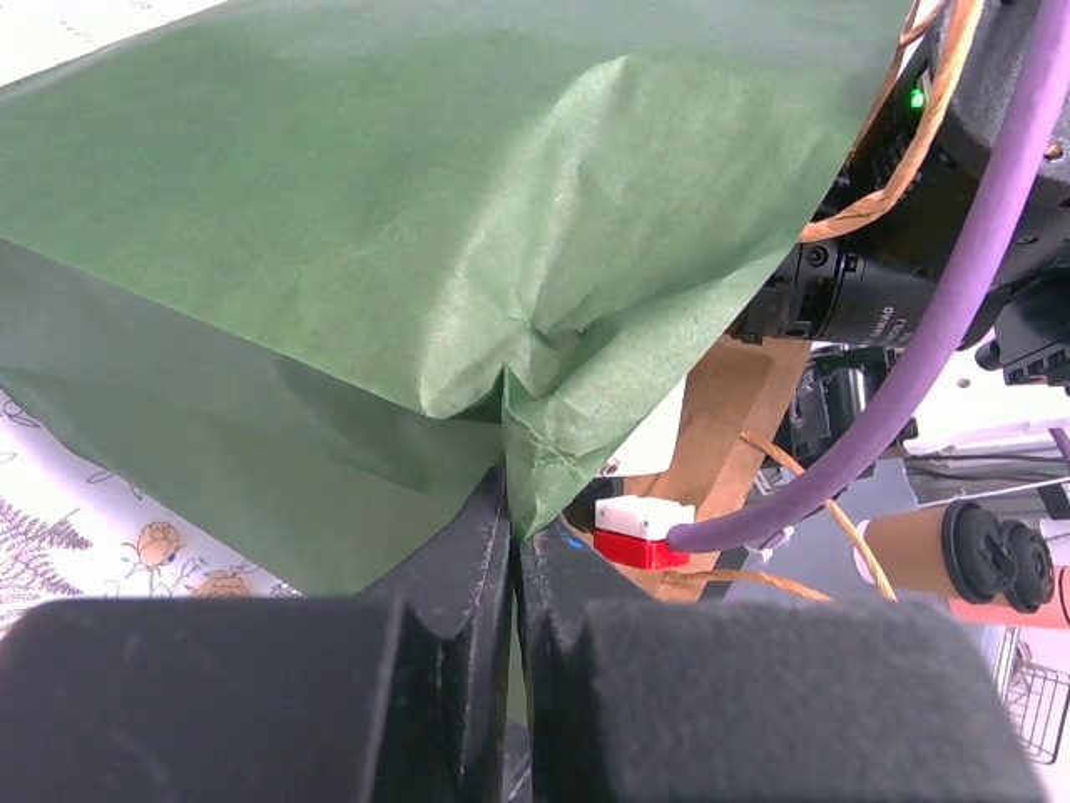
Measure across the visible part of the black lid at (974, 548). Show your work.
Physical span ~ 8.3 cm
Opposite edges: (957, 503), (993, 598)
Span in the image = sqrt((993 - 957)**2 + (598 - 503)**2) = 102 px
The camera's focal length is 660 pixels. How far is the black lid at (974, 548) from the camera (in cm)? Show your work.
Depth = focal length * physical span / span in the image = 660 * 8.3 / 102 = 53.7 cm
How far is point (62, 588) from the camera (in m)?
0.264
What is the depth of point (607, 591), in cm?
8.1
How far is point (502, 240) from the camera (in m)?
0.129
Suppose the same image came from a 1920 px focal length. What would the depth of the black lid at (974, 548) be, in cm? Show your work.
Depth = focal length * physical span / span in the image = 1920 * 8.3 / 102 = 156.2 cm
